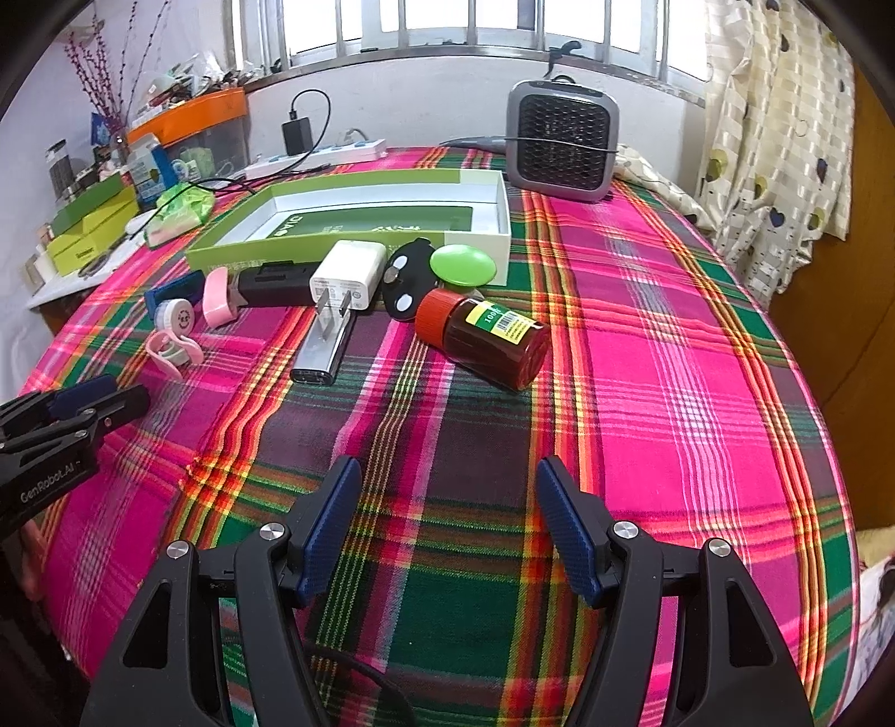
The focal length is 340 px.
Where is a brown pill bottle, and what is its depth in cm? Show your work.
Pixel: (483, 336)
Opposite edges: (466, 368), (494, 303)
Size in pixels = √((494 − 466)² + (368 − 303)²) = 71 px
Actual size ≈ 3.1 cm
Distance from the camera = focal length × actual size / size in pixels = 340 × 3.1 / 71 = 14.8 cm
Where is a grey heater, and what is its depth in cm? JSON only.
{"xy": [560, 127], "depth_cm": 26.2}
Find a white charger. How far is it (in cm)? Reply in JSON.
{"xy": [349, 271], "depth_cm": 16.7}
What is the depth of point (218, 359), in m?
0.17
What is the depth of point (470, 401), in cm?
14.7
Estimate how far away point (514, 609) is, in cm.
9.0
